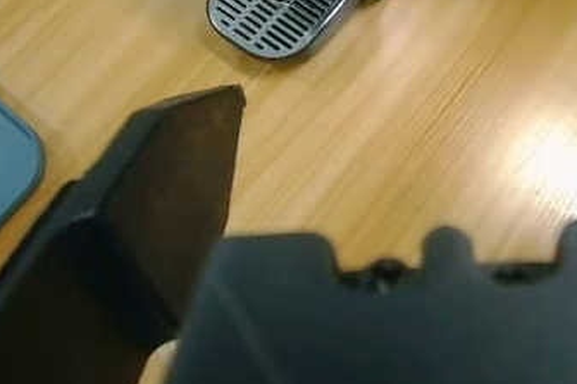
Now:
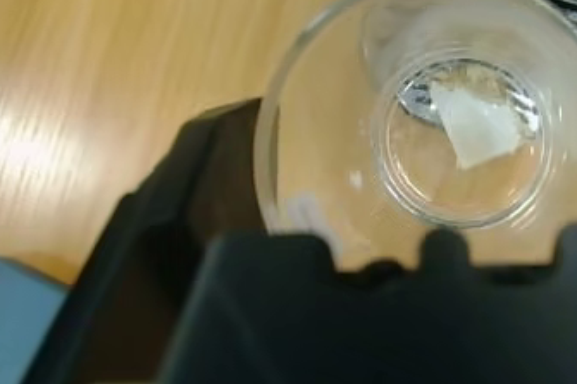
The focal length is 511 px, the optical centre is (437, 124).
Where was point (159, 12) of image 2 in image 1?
out of view
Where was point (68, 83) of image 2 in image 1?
out of view
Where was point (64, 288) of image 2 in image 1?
out of view
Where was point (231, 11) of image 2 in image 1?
out of view
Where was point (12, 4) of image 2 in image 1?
out of view
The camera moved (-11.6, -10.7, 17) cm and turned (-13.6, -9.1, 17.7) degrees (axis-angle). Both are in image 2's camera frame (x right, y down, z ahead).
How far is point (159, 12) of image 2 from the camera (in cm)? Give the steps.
Same point in image 1: out of view, so can't triangulate
Estimated depth ≈ 23.7 cm
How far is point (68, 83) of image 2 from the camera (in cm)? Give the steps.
Same point in image 1: out of view, so can't triangulate
Estimated depth ≈ 24.3 cm
